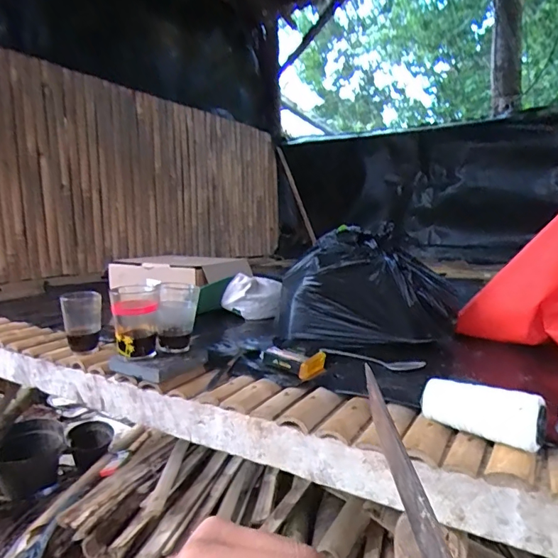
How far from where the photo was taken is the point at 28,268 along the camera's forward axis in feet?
4.14

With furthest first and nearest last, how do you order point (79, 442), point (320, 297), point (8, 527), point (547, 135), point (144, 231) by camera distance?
point (547, 135) > point (144, 231) > point (79, 442) > point (8, 527) > point (320, 297)

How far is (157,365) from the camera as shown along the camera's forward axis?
2.031 feet

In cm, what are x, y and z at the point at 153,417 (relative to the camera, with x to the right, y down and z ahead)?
(-17.5, 19.3, 62.1)

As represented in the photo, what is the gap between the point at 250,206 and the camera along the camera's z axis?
7.422 feet

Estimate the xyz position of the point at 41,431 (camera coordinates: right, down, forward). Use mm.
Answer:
(-744, 477, 1392)

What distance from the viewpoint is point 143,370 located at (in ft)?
2.00

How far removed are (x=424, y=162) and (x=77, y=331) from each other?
1.76 m

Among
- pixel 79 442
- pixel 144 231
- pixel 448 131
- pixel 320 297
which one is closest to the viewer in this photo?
pixel 320 297

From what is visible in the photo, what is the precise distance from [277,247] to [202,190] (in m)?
0.63

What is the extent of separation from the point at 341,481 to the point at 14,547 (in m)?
1.02

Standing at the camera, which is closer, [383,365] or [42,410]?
[383,365]

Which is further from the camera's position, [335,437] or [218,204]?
[218,204]

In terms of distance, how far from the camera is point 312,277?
0.73 meters

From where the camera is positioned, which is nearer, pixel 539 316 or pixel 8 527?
pixel 539 316

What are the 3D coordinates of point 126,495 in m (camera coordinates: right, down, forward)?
(-0.387, 0.551, 1.129)

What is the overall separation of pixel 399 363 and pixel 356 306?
0.12 metres

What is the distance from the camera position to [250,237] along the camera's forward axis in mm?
2279

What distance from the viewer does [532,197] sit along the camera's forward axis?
1.84 metres

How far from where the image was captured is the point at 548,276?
0.67 m

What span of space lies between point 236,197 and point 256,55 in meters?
0.70

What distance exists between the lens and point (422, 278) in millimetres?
748

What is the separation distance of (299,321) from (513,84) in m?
1.94
